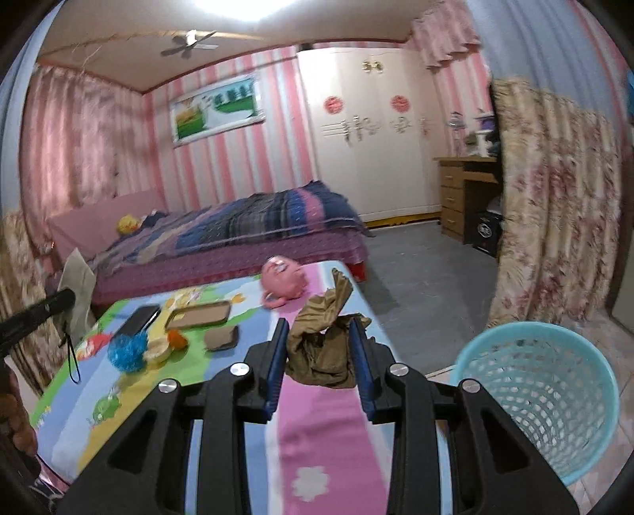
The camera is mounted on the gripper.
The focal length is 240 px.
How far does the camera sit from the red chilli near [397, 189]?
no red chilli in view
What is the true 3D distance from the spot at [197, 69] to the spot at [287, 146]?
around 6.0 feet
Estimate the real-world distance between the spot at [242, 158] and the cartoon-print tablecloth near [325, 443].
around 10.4 feet
